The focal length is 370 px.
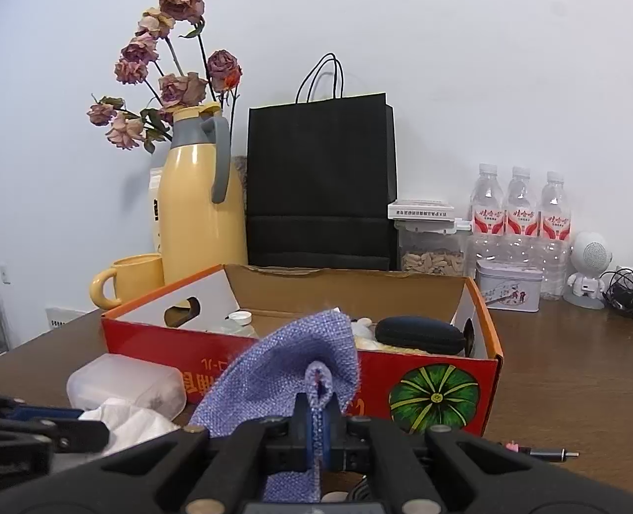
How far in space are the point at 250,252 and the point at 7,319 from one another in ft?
4.926

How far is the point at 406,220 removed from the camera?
513 millimetres

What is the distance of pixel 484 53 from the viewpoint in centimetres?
56.0

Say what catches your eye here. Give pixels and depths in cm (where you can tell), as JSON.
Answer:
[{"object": "dark case", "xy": [418, 333], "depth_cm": 26.5}, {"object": "cable plug", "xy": [547, 452]}, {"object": "purple woven cloth", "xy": [294, 358], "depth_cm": 15.3}]

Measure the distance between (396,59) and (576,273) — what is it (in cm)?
51.0

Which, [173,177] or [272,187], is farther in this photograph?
[272,187]

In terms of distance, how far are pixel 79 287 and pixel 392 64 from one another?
1081 mm

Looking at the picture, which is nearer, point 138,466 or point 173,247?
point 138,466

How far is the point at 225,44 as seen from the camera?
0.715 m

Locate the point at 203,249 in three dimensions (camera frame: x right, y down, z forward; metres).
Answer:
(-0.164, -0.014, 0.519)

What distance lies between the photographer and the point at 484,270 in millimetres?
510

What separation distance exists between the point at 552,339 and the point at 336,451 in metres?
0.426

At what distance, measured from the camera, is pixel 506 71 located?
55.5 centimetres

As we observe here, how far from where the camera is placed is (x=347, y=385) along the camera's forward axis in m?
0.139

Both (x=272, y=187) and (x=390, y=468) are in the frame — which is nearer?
(x=390, y=468)

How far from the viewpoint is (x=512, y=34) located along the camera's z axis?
532 millimetres

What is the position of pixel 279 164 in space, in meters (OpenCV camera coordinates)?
(-0.062, -0.159, 0.617)

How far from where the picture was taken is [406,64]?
0.614m
